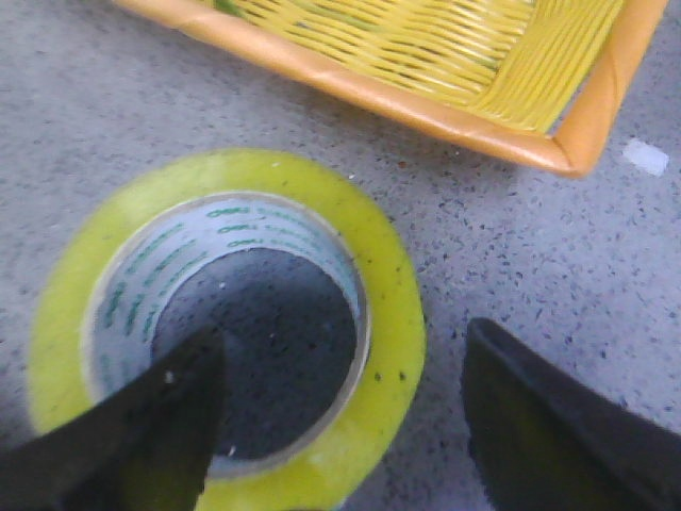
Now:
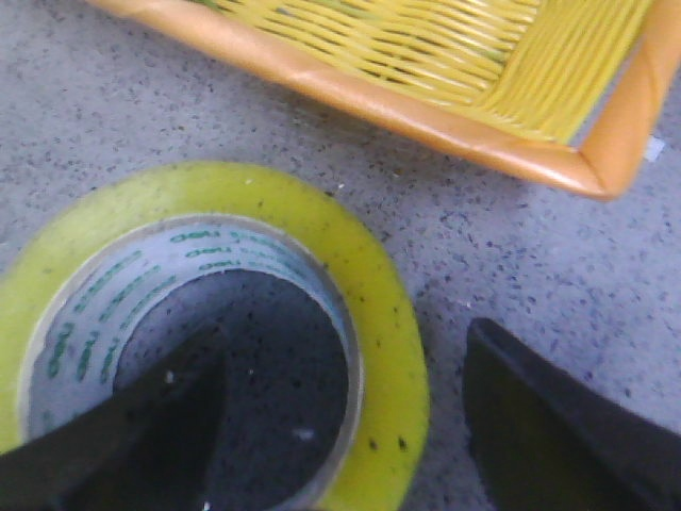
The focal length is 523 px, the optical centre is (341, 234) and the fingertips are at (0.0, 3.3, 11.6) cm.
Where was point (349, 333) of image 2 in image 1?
[358, 288]
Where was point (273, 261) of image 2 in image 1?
[293, 237]
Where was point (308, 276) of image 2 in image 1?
[322, 247]
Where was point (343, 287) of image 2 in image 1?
[354, 251]
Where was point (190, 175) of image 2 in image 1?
[226, 159]
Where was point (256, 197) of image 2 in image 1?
[282, 178]
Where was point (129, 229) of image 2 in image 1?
[175, 203]
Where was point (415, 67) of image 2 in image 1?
[418, 73]
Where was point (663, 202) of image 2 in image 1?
[638, 191]
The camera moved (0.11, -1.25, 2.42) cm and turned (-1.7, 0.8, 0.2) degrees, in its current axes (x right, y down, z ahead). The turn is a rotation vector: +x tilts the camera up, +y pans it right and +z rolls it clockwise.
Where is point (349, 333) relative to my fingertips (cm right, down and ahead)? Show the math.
Match in image 1: (358, 288)
Lens distortion: small
Without the rotation = (358, 288) rotated by (1.7, -0.8, -0.2) degrees = (351, 272)
Parallax in y = 272 − 333 = -61 px
Pixels from centre = 272 − 234 = 38 px
Depth = (focal length × move down − pixels from centre × move ahead) ÷ parallax = (523 × (-1.25) − 38 × 2.42) ÷ (-61) = (-653.75 − 91.96) ÷ (-61) = -745.71 ÷ (-61) = 12.2 cm
Right of the camera = (x − centre x) × depth ÷ focal length = (349 − 341) × 12.2 ÷ 523 = 0.2 cm
Down from the camera = (y − centre y) × depth ÷ focal length = (333 − 234) × 12.2 ÷ 523 = 2.3 cm
From the fingertips = (right, down, depth) − fingertips = (0.2, 2.3, 12.2) − (0.0, 3.3, 11.6) = (0.2, -1.0, 0.6) cm
Between the fingers? maybe
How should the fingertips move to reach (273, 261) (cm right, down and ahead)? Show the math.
Match in image 1: (293, 237)
Lens distortion: small
Without the rotation = (293, 237) rotated by (1.7, -0.8, -0.2) degrees = (286, 222)
Parallax in y = 222 − 261 = -39 px
Pixels from centre = 222 − 234 = -12 px
Depth = (focal length × move down − pixels from centre × move ahead) ÷ parallax = (523 × (-1.25) − (-12) × 2.42) ÷ (-39) = (-653.75 − (-29.04)) ÷ (-39) = -624.71 ÷ (-39) = 16.0 cm
Right of the camera = (x − centre x) × depth ÷ focal length = (273 − 341) × 16.0 ÷ 523 = -2.1 cm
Down from the camera = (y − centre y) × depth ÷ focal length = (261 − 234) × 16.0 ÷ 523 = 0.8 cm
From the fingertips = (right, down, depth) − fingertips = (-2.1, 0.8, 16.0) − (0.0, 3.3, 11.6) = (-2.1, -2.5, 4.4) cm
Between the fingers? no
